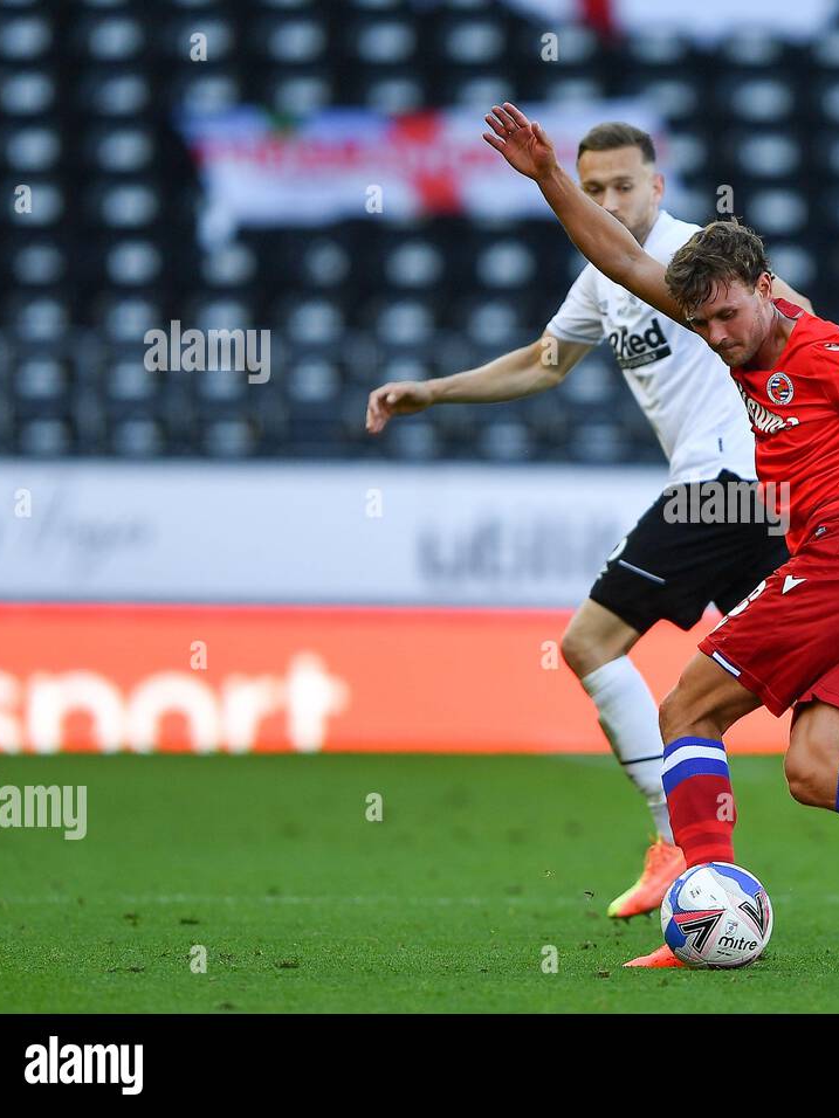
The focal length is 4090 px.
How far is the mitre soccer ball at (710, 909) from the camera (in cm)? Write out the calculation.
Edges: (660, 915), (774, 915)
Physical span ≈ 26.8 cm
Span in pixels = 774 - 660 = 114 px
Depth = focal length × physical span / span in pixels = 4090 × 26.8 / 114 = 961.5 cm
